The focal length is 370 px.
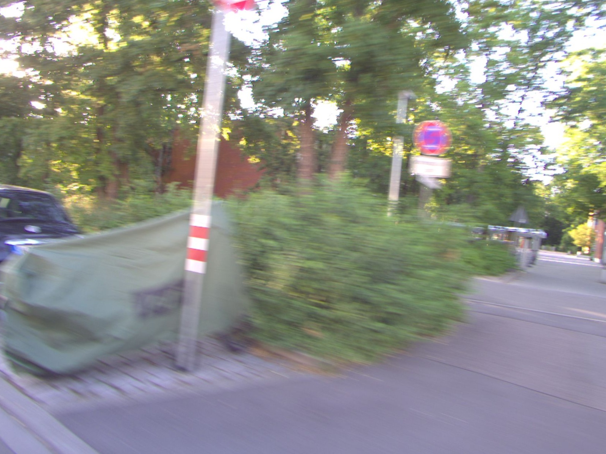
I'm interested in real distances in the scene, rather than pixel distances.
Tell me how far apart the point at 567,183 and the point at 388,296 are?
124 ft

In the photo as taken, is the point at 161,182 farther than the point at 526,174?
Yes

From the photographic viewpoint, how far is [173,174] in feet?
117

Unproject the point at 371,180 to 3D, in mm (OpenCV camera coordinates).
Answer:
(3924, -2569, 21306)

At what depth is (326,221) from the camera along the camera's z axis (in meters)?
4.87

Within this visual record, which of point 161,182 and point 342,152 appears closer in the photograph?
point 342,152

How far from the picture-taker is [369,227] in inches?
187

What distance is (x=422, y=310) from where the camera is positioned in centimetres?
441

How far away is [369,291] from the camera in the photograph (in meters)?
4.19

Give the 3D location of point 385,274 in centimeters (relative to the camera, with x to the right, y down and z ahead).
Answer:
(106, 59, 474)

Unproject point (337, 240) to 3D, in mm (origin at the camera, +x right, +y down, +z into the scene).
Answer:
(420, 157, 4521)

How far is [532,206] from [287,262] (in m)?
18.1

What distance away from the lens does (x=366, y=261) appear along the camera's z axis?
4.19 metres

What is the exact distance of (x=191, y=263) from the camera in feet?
11.1

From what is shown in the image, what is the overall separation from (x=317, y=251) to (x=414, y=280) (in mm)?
1339

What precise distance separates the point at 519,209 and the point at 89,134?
54.4ft

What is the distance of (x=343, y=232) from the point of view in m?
4.82

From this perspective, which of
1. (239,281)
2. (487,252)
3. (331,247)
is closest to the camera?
(239,281)

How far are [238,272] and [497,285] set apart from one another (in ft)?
33.2

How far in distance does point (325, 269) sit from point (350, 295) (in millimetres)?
413

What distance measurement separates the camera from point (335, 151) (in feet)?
21.0

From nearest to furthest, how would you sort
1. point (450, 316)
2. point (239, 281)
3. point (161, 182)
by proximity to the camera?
1. point (239, 281)
2. point (450, 316)
3. point (161, 182)

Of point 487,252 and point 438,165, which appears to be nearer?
point 438,165
